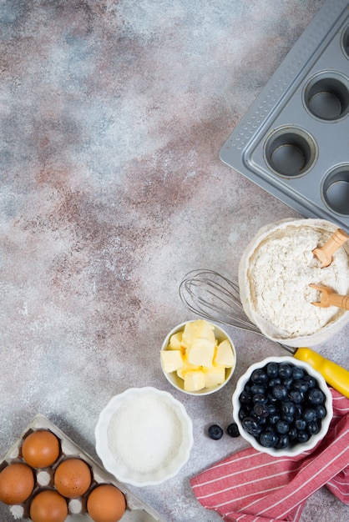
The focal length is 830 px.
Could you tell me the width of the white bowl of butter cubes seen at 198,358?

around 8.6cm

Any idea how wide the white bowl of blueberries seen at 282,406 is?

around 11.1cm

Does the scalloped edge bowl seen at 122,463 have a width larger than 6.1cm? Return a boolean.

true

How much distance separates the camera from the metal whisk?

around 102.8cm

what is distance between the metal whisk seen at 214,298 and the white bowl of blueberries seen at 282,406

around 17.2cm

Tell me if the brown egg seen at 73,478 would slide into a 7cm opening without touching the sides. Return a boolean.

true

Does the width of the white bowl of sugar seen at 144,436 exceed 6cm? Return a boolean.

true

